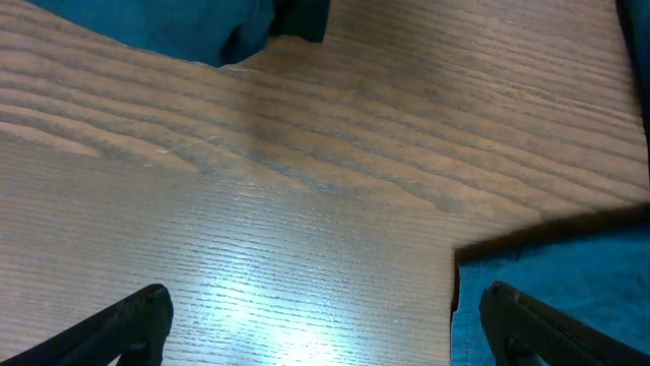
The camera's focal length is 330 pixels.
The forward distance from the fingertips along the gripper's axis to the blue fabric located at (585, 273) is 11.4 cm.
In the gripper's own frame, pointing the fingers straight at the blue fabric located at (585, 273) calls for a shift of 18.8 cm to the right and 9.1 cm down.
